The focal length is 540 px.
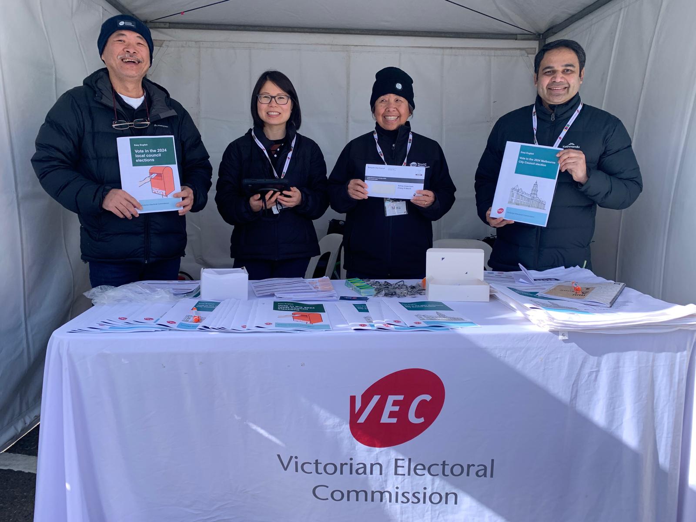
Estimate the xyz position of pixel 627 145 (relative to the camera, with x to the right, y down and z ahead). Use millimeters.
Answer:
(1365, -563, 2660)

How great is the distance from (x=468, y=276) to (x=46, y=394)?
1534 mm

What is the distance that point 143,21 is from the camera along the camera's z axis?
14.2ft

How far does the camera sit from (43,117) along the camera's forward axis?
9.86 ft

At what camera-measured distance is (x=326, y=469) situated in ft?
5.70

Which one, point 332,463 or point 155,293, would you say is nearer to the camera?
point 332,463

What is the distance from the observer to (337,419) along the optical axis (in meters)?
1.71

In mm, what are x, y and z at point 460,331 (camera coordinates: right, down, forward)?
(359, 225, 1729)

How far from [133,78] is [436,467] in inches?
85.0

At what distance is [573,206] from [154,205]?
1994 mm

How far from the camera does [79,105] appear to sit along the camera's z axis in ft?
8.24

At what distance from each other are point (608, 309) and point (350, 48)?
3.51 meters

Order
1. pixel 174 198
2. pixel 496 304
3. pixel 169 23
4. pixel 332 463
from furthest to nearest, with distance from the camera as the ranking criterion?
pixel 169 23 > pixel 174 198 > pixel 496 304 > pixel 332 463

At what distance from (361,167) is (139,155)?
119 cm

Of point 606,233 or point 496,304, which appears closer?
point 496,304

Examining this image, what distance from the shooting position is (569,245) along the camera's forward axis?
2697 mm

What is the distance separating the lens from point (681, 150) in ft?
9.59

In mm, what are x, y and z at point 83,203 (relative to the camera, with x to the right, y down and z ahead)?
(-1164, -253, 2391)

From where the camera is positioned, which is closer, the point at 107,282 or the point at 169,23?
the point at 107,282

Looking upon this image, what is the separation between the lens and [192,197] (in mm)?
2566

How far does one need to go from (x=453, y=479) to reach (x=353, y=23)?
377 centimetres

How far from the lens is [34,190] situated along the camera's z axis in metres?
2.91

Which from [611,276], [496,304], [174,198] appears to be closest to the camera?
[496,304]
